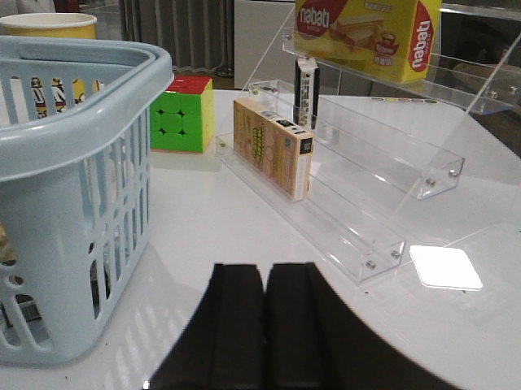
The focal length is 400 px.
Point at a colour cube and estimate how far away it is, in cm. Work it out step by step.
Location: (183, 114)
Endpoints: (182, 75), (182, 152)
Size in pixels = 152 - 75 = 77 px
True size ≈ 11.9 cm
Distance = focal length · true size / size in pixels = 400 · 11.9 / 77 = 61.8 cm
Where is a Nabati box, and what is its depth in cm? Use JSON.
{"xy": [366, 33], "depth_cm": 43.8}
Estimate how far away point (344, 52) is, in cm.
47.3
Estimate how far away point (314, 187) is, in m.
0.52
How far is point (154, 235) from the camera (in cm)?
42.1
